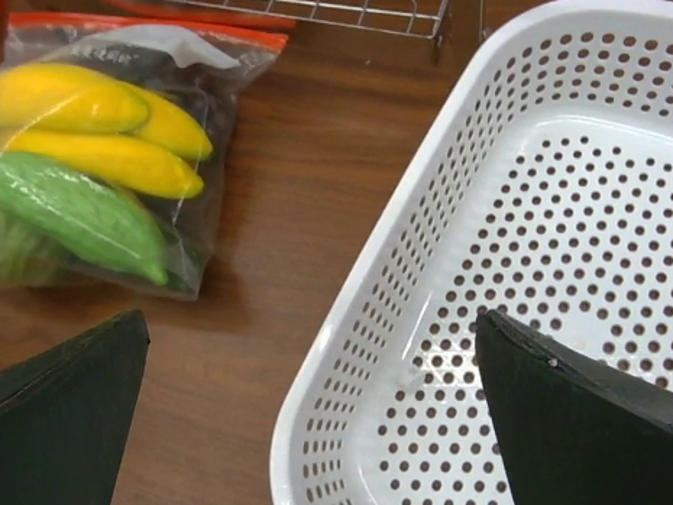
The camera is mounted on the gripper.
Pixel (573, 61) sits 358 mm from the camera.
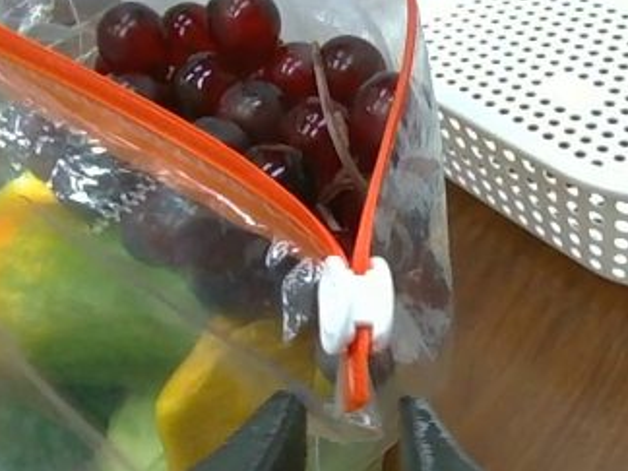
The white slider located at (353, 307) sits 134 mm from the camera.
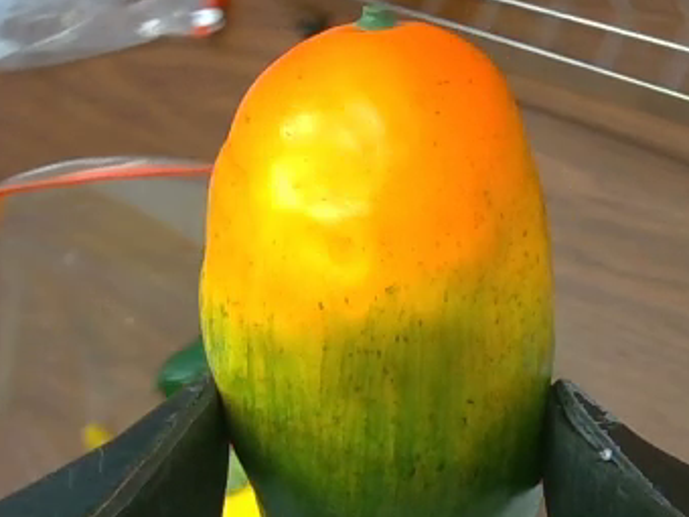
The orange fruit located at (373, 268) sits 105 mm from the camera.
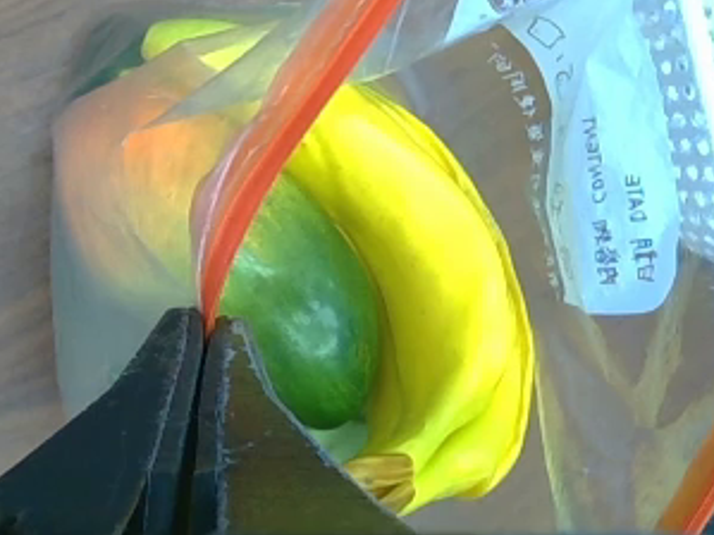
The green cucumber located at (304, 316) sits 261 mm from the camera.
